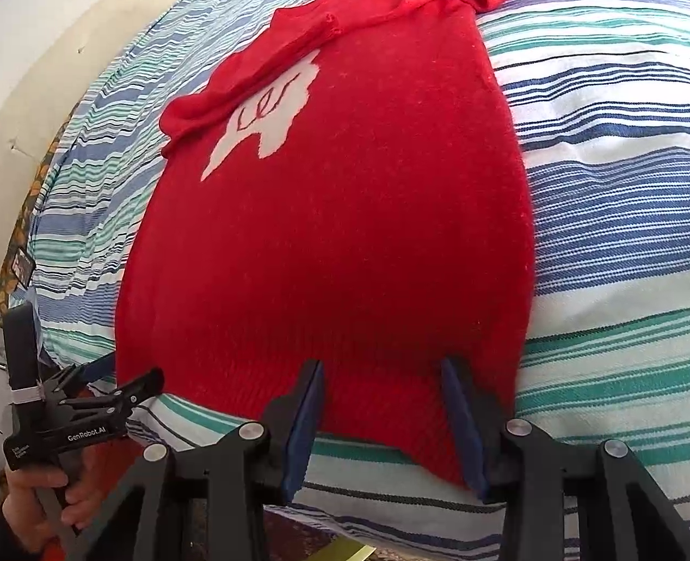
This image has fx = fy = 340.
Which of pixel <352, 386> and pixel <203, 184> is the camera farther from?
pixel <203, 184>
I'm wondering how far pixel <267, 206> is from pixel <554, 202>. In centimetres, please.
15.4cm
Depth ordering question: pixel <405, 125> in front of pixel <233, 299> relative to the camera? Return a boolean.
true
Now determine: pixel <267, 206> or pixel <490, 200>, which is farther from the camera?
pixel <267, 206>
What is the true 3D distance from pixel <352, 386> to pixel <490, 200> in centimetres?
9.4cm
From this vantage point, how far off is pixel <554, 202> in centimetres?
10.9cm
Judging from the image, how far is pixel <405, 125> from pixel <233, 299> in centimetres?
13.4cm
